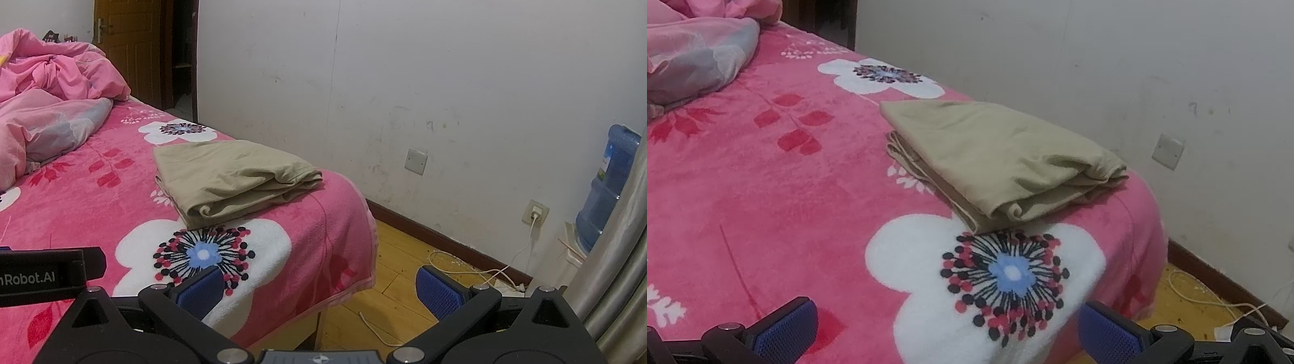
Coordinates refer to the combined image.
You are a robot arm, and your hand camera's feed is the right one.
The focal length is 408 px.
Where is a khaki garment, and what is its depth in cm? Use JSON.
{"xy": [1003, 160], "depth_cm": 40.3}
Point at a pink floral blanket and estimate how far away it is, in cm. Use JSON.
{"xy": [728, 241], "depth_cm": 33.1}
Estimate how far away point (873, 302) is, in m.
0.299
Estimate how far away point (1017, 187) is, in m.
0.360
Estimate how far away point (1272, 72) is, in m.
0.767
